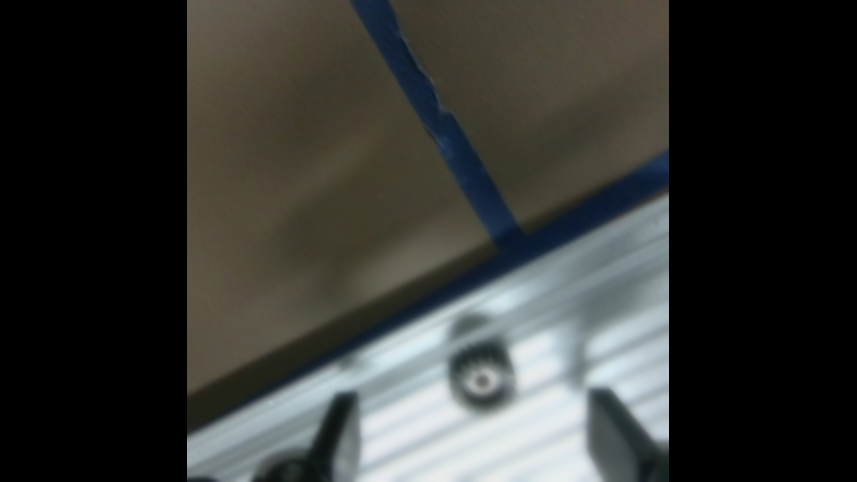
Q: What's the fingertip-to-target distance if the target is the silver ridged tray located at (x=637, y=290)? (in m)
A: Approximately 0.068 m.
